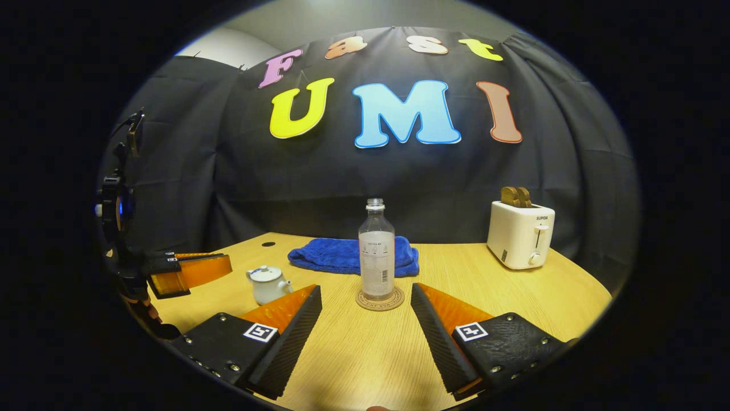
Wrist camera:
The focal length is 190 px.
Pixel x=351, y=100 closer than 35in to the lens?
yes

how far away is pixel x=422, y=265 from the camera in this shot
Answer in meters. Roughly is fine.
0.41m

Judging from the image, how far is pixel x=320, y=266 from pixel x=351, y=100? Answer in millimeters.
617mm

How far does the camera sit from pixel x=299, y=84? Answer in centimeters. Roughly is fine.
59cm

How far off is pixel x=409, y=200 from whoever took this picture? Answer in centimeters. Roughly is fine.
56cm

